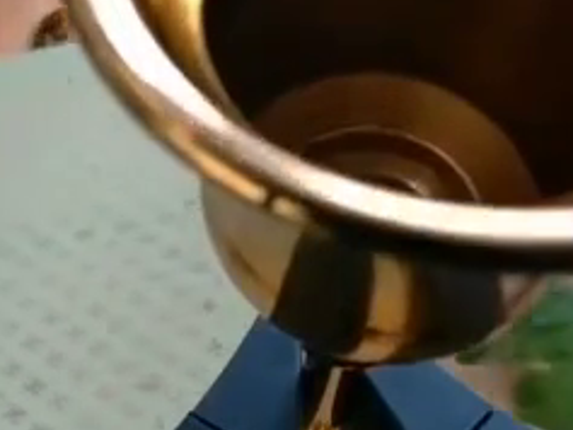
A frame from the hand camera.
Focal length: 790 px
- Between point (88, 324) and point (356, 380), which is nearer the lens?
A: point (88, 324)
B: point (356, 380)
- B
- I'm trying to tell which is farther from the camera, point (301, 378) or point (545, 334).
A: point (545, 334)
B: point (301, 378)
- A
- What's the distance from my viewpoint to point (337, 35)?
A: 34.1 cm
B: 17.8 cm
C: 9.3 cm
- C
